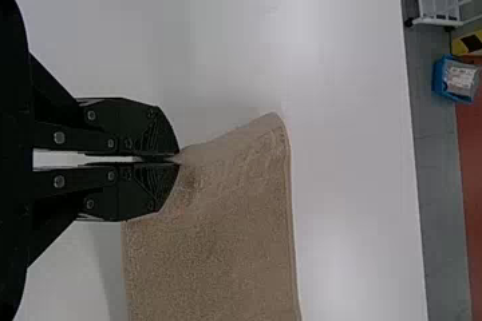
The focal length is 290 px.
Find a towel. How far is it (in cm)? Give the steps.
Pixel: (220, 261)
Edge pixels: (122, 227), (290, 216)
Apparent size = sqrt((290 - 122)^2 + (227 - 216)^2) = 168 px
Real size: about 16.6 cm
Distance = focal length * real size / apparent size = 290 * 16.6 / 168 = 28.7 cm
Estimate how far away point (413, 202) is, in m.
0.426
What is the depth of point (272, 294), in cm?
31.4
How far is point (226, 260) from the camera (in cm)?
28.6
